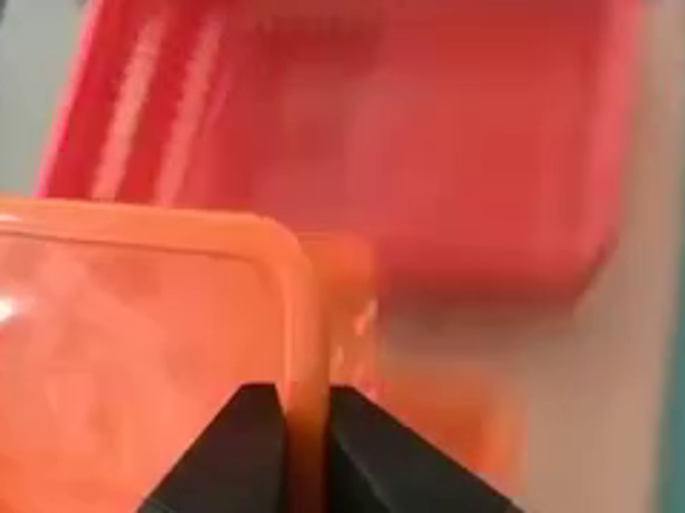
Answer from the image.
[request] For this photo, is the spot at [640, 222] or the spot at [110, 411] closer to the camera? Format: JSON
[reply] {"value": "spot at [110, 411]"}
[request] What's the z-distance of the spot at [296, 402] from the camera in centimeters? Format: JSON
[reply] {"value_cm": 9.6}
[request] Please determine how far apart the spot at [548, 190] and the spot at [439, 316] are. Use centimeters. Format: JSON
[reply] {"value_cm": 4.7}
[request] Depth check: is the spot at [150, 362] in front of the spot at [439, 316] from the camera's point of view? Format: JSON
[reply] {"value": true}
